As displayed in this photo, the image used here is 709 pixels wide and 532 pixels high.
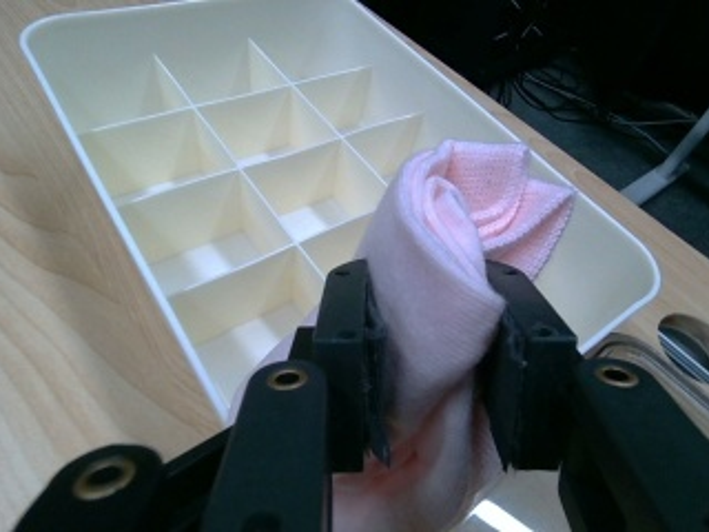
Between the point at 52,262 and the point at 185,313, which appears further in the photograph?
the point at 52,262

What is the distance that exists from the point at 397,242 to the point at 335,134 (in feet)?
0.69

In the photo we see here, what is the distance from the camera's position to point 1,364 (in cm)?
22.6

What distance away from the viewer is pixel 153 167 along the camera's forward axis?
0.29 m

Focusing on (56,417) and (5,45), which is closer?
(56,417)

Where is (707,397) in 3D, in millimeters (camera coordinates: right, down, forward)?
(199, 74, 259)

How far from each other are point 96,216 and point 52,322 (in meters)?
0.07

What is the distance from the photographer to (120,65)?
28.9 centimetres

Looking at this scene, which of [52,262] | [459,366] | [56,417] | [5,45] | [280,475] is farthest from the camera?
[5,45]

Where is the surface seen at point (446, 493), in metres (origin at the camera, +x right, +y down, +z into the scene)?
(0.016, 0.039, 0.082)

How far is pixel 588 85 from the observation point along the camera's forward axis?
1.71 meters

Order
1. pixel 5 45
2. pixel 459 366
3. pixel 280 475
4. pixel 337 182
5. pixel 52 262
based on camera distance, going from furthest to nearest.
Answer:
pixel 5 45, pixel 337 182, pixel 52 262, pixel 459 366, pixel 280 475

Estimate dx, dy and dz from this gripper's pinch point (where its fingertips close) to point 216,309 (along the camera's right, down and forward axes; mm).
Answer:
(-79, 14, 115)

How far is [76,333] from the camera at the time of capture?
9.44 inches

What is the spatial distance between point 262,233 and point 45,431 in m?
0.13

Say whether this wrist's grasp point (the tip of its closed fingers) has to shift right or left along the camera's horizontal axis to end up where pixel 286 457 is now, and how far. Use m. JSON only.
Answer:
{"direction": "left", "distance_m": 0.022}

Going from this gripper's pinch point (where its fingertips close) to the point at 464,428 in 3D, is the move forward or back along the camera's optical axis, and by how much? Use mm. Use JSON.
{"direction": "back", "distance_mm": 29}

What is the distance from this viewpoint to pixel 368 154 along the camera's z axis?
0.983ft

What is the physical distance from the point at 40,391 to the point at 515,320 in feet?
0.74

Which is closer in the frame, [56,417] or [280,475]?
[280,475]

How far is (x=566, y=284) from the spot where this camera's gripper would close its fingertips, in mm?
181

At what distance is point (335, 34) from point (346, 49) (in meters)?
0.01

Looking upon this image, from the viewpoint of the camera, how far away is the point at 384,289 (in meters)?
0.09

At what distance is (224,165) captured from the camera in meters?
0.27

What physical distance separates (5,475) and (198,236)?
13.4 centimetres

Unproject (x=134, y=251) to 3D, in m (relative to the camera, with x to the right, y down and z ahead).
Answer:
(-0.080, -0.005, 0.180)

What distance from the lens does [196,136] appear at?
290 mm
